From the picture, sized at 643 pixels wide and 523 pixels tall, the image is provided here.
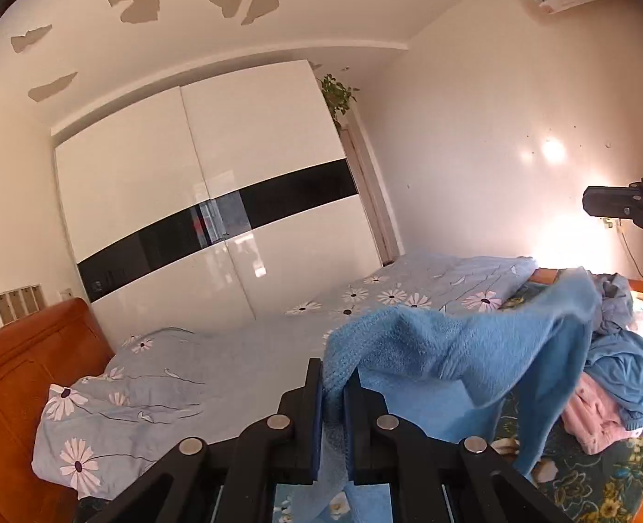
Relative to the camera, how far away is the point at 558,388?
11.1 cm

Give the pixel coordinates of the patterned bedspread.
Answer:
(601,488)

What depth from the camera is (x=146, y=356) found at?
107.2cm

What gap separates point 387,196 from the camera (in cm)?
362.9

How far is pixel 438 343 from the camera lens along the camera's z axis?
109 mm

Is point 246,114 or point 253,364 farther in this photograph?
point 246,114

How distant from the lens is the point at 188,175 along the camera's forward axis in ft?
5.494

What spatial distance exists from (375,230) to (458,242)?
1293mm

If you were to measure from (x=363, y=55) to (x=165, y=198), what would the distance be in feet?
7.307

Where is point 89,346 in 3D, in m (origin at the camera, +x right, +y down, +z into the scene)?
(-1.210, 0.396, 1.061)

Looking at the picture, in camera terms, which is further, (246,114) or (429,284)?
(246,114)

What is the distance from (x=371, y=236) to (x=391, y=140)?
1.639 m

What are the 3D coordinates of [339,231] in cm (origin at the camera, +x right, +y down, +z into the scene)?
(12.6, -21.8, 205.3)

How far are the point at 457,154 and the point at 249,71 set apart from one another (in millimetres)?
1936

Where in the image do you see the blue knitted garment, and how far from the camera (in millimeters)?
(462, 349), 106 millimeters

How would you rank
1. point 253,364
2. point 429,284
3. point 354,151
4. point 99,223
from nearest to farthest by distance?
point 253,364 < point 429,284 < point 99,223 < point 354,151

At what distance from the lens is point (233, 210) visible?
70.78 inches

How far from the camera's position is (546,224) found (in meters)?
1.717

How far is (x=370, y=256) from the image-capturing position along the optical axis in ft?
7.012
